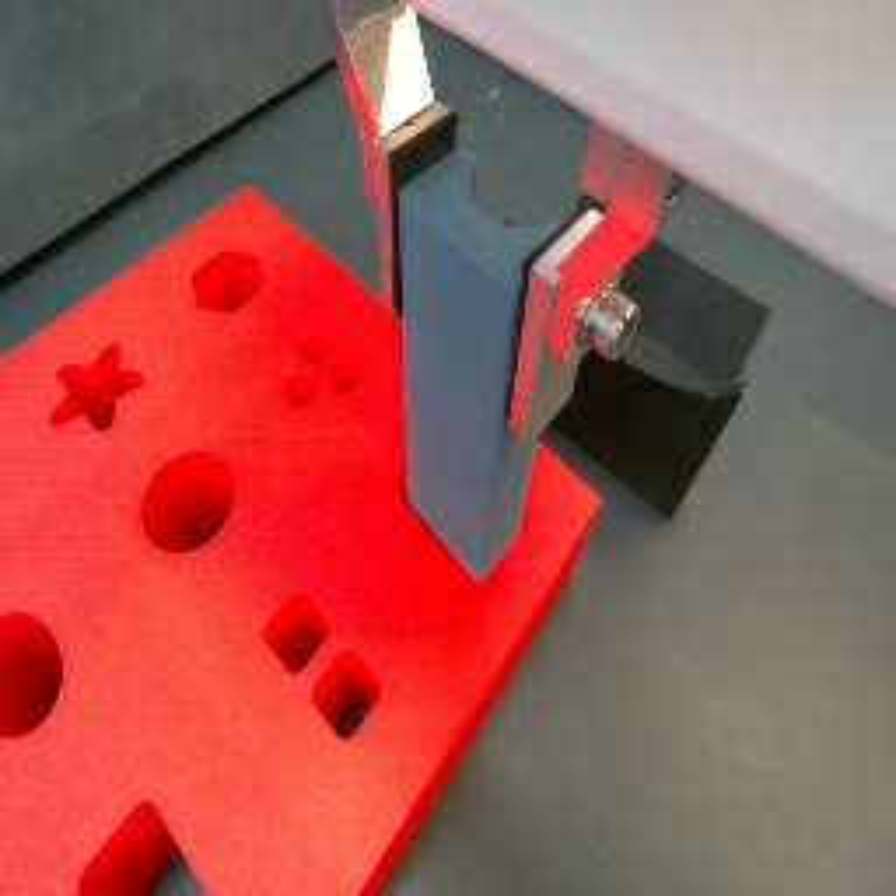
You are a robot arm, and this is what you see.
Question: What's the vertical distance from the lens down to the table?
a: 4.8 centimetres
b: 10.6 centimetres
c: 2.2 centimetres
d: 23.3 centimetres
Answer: d

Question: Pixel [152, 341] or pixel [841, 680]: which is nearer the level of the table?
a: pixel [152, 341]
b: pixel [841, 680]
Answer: b

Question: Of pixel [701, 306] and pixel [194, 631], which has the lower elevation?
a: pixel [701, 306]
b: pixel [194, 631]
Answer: a

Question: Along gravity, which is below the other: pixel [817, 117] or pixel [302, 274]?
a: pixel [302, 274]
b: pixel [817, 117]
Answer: a

